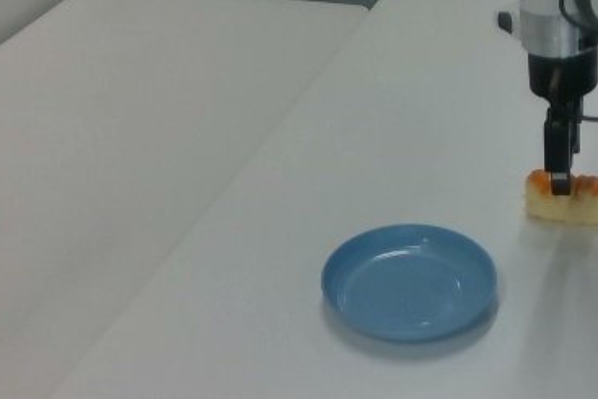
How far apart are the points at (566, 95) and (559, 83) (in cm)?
1.6
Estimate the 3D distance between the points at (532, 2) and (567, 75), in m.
0.090
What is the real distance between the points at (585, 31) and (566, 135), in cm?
11.2
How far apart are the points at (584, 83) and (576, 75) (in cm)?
1.6
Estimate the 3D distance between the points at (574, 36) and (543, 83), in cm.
6.8
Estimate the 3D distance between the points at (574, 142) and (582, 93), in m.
0.057
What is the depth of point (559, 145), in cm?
107.6
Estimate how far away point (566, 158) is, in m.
1.081
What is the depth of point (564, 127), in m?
1.065
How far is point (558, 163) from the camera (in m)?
1.092
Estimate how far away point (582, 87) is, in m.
1.074
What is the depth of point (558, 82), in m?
1.069
